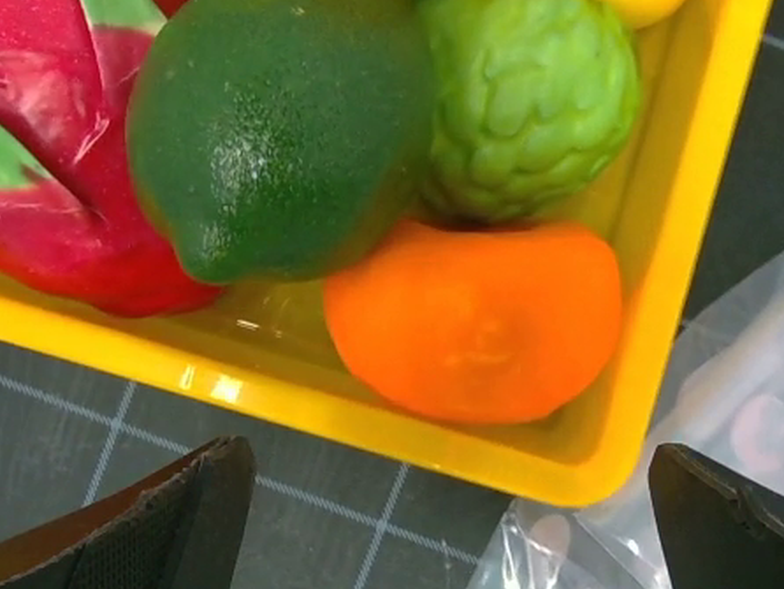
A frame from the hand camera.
The avocado at 282,106 and the orange at 486,326: which one is nearer to the camera?
avocado
100 millimetres wide hole, the orange at 486,326 pass or not
Yes.
Estimate the physical length of the orange at 486,326 from the picture. Report lengths in mm. A rough figure will do. Just the number.
79
